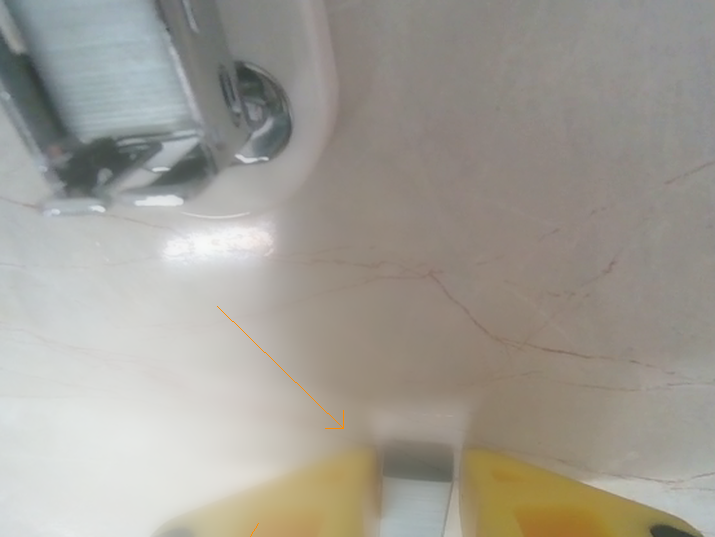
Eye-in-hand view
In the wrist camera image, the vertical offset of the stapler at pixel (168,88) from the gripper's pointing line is 7 centimetres up.
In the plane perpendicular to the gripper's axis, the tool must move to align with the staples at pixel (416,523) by 0 centimetres right and 1 centimetre down.
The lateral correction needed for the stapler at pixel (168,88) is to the left.
